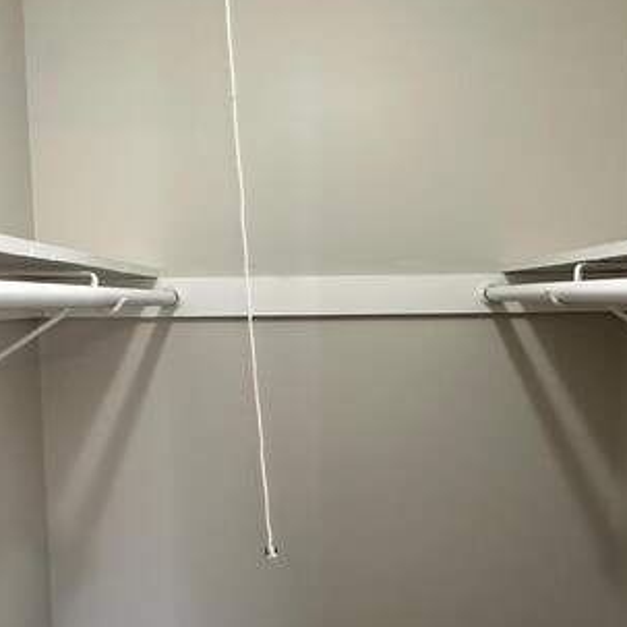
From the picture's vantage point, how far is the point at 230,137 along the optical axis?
4.30 feet

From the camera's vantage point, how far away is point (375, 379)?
129cm

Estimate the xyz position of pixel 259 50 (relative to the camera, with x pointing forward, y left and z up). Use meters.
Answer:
(1.30, 0.11, 0.53)

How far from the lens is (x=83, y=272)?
942mm

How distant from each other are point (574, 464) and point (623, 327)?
1.02 feet

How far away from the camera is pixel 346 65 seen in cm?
130

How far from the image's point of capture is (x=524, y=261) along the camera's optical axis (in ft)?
3.93

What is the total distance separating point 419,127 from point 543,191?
0.97 feet

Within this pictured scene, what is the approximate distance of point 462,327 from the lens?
50.4 inches

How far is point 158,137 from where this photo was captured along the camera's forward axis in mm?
1310

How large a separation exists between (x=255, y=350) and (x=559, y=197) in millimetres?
723

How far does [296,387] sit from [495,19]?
34.1 inches

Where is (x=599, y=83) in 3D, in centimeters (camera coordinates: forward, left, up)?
(129, -60, 47)

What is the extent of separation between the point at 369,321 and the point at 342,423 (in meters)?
0.23

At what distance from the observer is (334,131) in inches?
51.3

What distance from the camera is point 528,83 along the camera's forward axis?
130 cm

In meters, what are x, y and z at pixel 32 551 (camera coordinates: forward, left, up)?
(1.21, 0.58, -0.50)

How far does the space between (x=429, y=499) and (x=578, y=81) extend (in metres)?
0.94
